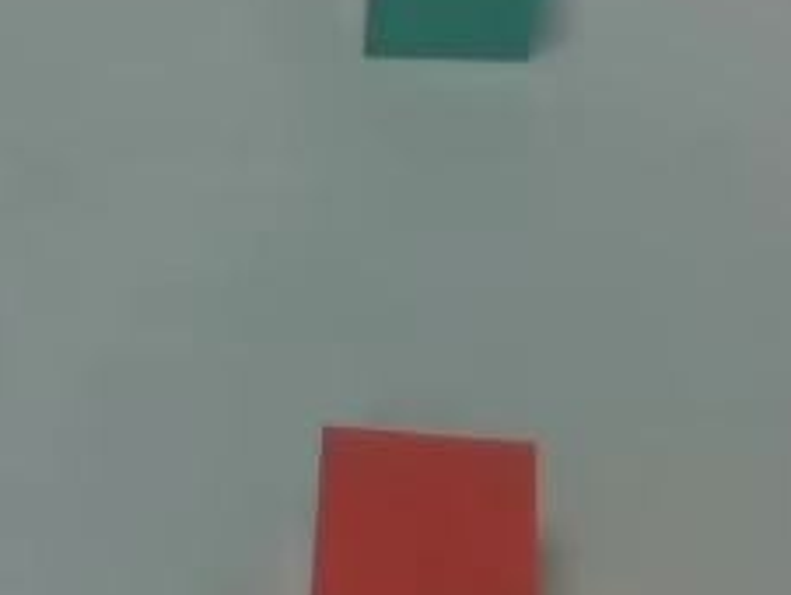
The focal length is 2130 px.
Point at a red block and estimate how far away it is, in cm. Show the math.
Pixel: (428, 540)
Opposite edges: (316, 571), (536, 587)
Span in pixels = √((536 − 316)² + (587 − 571)²) = 221 px
Actual span ≈ 3.9 cm
Depth = focal length × actual span ÷ span in pixels = 2130 × 3.9 ÷ 221 = 37.6 cm
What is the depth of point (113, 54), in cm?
52.3
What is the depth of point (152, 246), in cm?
48.3
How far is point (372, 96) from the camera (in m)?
0.514
